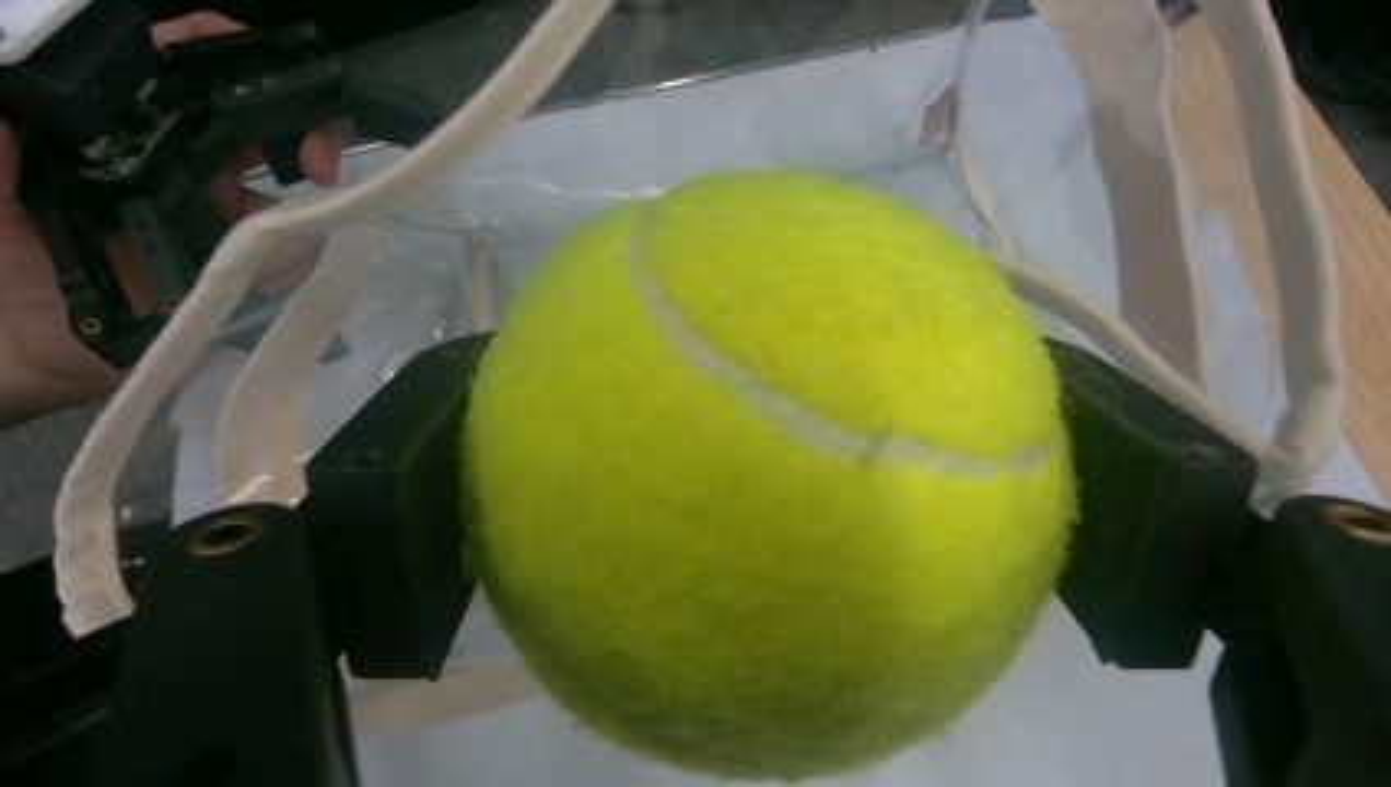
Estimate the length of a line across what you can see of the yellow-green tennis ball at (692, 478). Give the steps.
Real size: about 6.5 cm
Edges: (471, 486), (1068, 466)
Apparent size = sqrt((1068 - 471)^2 + (486 - 466)^2) = 597 px
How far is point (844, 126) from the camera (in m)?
0.372
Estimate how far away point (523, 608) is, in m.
0.074
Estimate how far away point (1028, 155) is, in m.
0.349
